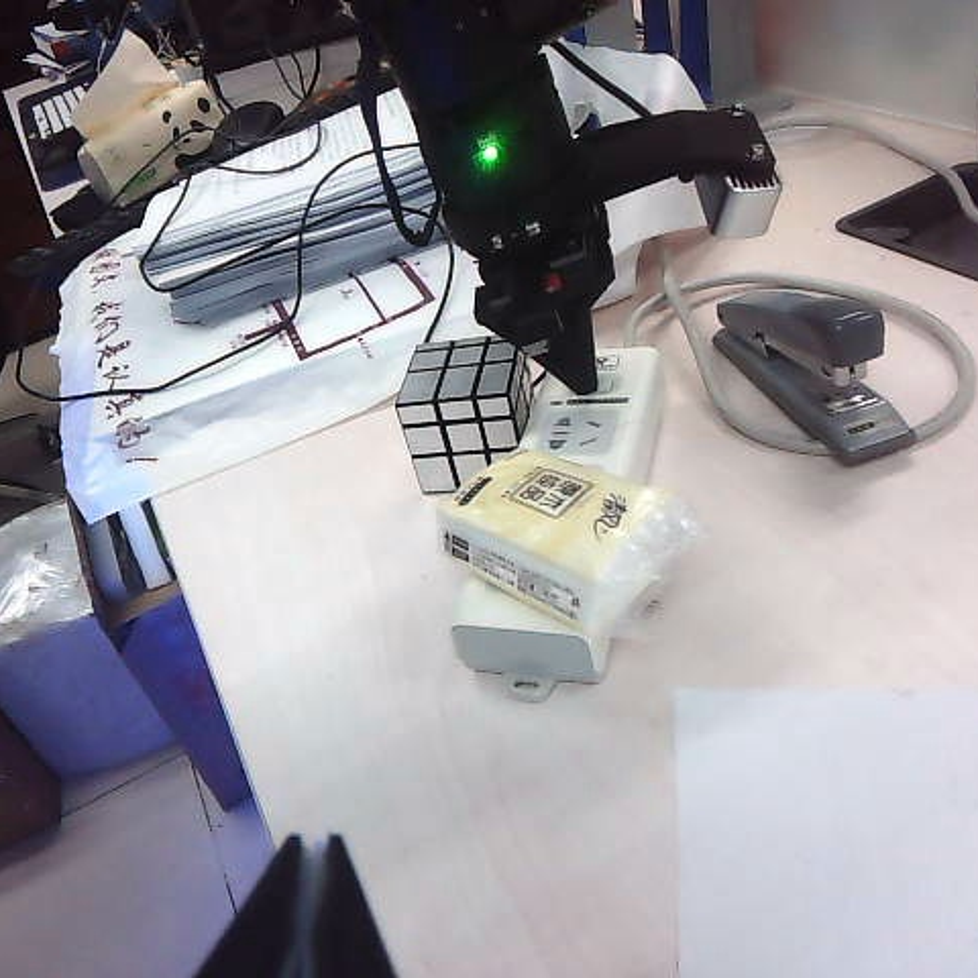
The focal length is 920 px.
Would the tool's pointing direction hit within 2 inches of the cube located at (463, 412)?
No
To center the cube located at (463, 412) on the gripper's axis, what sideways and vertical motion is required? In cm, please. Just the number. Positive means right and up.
3.3, -12.0
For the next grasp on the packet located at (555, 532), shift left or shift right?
right
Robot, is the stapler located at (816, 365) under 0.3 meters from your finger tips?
No
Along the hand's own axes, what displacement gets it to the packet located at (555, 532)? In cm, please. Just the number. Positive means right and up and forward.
6.1, -10.9, 21.7
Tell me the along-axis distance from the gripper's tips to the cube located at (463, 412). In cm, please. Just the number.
33.5
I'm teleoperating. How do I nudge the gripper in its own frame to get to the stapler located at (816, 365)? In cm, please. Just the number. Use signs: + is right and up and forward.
19.3, -9.4, 33.5
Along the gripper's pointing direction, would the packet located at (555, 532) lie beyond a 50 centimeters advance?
No
